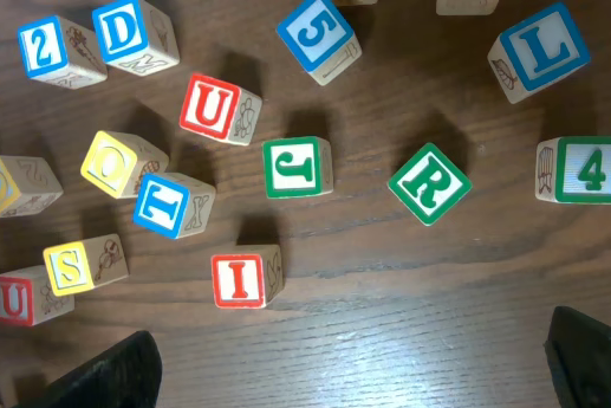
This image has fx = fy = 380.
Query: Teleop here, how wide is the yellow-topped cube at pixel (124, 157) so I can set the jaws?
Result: Approximately 0.033 m.
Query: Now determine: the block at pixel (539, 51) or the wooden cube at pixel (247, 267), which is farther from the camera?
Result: The wooden cube is the more distant one.
